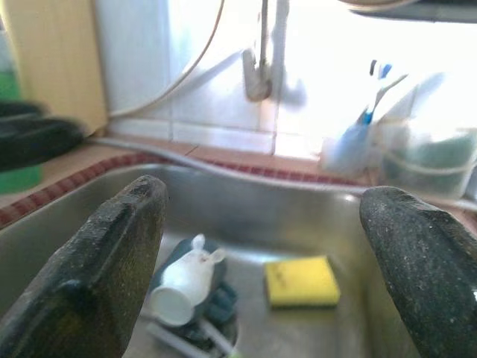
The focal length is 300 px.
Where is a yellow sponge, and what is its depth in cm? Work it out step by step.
Position in the image: (302, 281)
Edge pixels: (267, 287), (335, 280)
Size in the image = √((335 - 267)² + (287 - 280)²) = 68 px
True size ≈ 9.4 cm
Depth = focal length · true size / size in the image = 300 · 9.4 / 68 = 41.5 cm
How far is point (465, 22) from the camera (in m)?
0.381
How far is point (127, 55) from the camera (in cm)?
51.5
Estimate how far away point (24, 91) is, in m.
0.366
